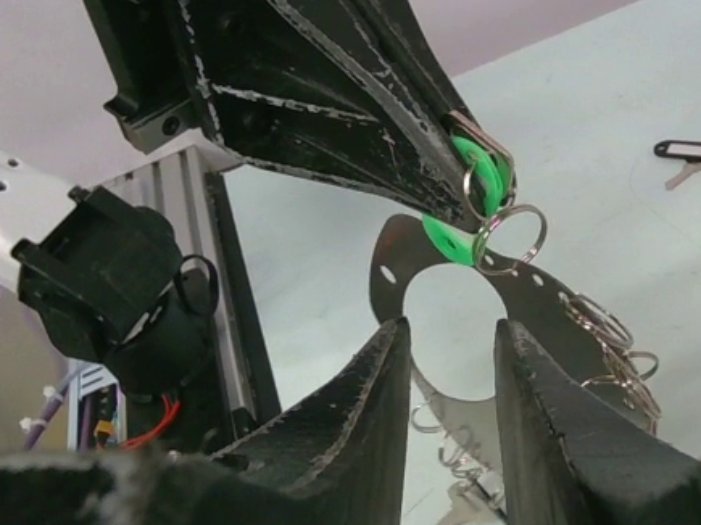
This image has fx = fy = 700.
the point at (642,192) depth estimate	508 mm
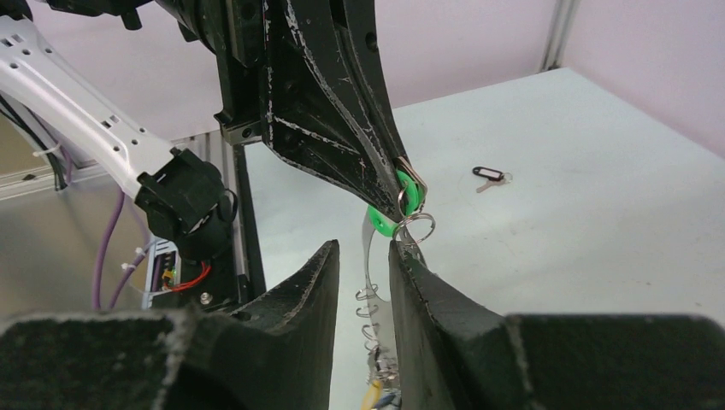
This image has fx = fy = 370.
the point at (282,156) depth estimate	197 mm
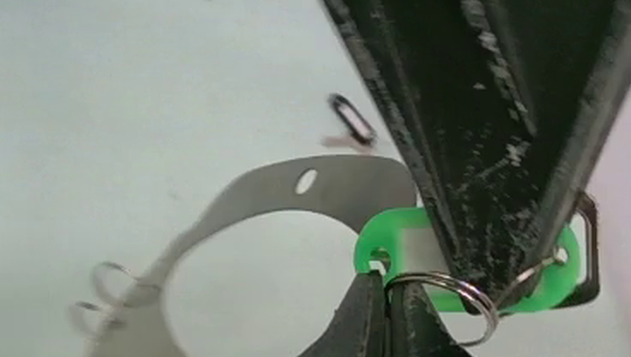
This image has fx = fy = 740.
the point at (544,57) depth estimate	128 mm
